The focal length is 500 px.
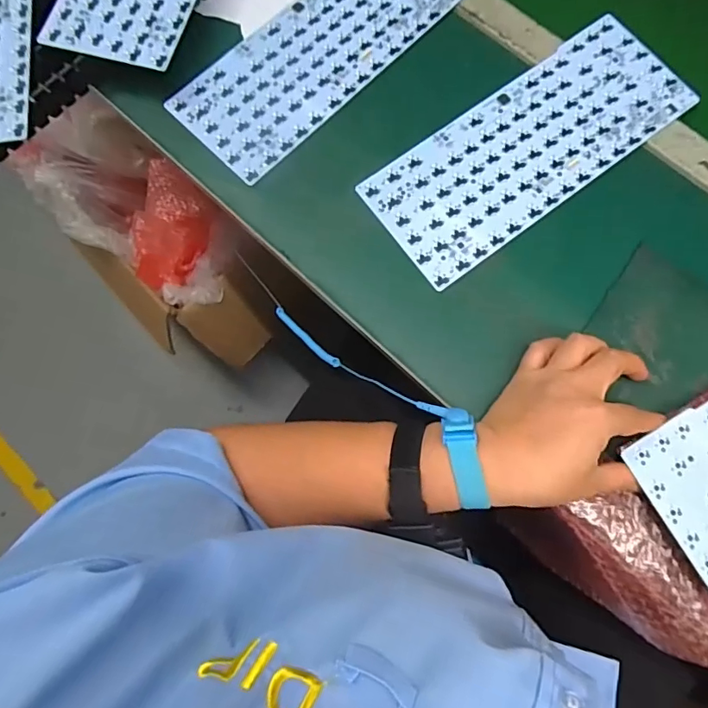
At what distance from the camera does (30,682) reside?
0.163 metres

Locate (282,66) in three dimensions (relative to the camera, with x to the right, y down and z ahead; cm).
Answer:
(-6.8, -27.4, 44.9)

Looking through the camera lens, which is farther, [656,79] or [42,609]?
[656,79]

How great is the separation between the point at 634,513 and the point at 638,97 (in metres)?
0.362

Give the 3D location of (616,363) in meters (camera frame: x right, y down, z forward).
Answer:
(0.190, 0.005, 0.360)

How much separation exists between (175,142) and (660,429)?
47.2cm

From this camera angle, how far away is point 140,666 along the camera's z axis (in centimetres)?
18.7

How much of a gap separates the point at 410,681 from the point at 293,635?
0.050 m

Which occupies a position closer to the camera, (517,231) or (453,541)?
(453,541)

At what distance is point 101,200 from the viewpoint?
85.8cm

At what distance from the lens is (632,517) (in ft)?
1.244

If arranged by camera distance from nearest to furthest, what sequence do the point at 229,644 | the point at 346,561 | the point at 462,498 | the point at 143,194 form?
the point at 229,644 → the point at 346,561 → the point at 462,498 → the point at 143,194

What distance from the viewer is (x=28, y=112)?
1.379 ft

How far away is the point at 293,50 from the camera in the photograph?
451 mm

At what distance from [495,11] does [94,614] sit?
0.553 meters

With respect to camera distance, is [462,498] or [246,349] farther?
[246,349]

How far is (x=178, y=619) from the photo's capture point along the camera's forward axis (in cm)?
20.3

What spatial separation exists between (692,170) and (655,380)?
19.6cm

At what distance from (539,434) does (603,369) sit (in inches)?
2.96

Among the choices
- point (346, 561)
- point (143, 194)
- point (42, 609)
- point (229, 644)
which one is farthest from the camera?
point (143, 194)

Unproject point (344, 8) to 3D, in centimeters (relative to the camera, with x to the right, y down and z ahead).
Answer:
(-1.0, -34.2, 45.9)

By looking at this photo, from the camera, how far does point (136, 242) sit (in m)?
0.815

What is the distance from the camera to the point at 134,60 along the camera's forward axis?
1.364 feet
